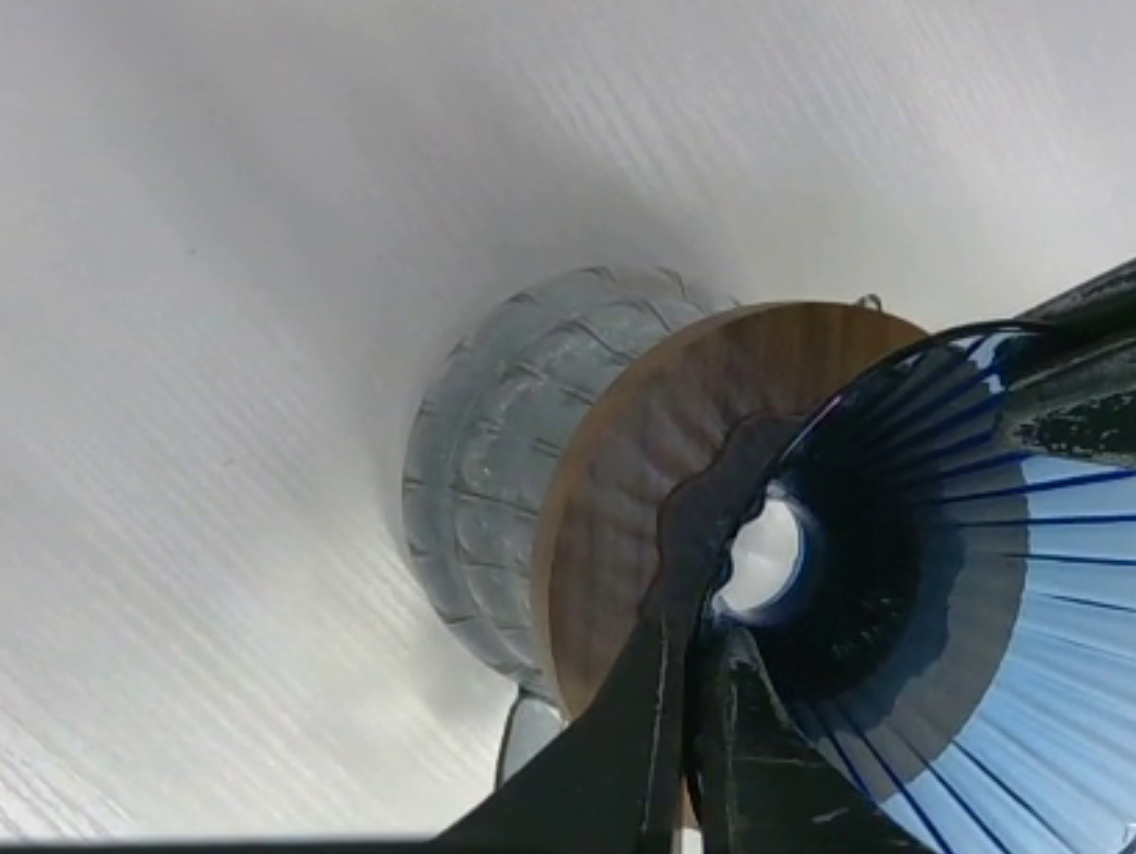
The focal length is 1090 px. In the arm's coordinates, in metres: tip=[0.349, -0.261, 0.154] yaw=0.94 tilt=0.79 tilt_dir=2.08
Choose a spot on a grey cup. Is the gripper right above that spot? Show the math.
Grey cup: pixel (491, 433)
Going straight down, the gripper lands at: (486, 512)
Gap right in the image ≈ -0.003 m
Gap up in the image ≈ 0.021 m
Image right, in the arm's axes = (cos(yaw), sin(yaw)) = (cos(0.94), sin(0.94)) = (0.590, 0.808)
Image up, in the arm's axes = (-sin(yaw), cos(yaw)) = (-0.808, 0.590)
Move = gap right × image right + gap up × image up = -0.003 × (0.590, 0.808) + 0.021 × (-0.808, 0.590) = (-0.019, 0.010) m
Target = tip + move = (0.349, -0.261) + (-0.019, 0.010) = (0.330, -0.251) m
Distance to move = √((-0.019)² + 0.010²) = 0.021 m
Lined up (within 0.02 m)? 0.021 ≥ 0.02, so no
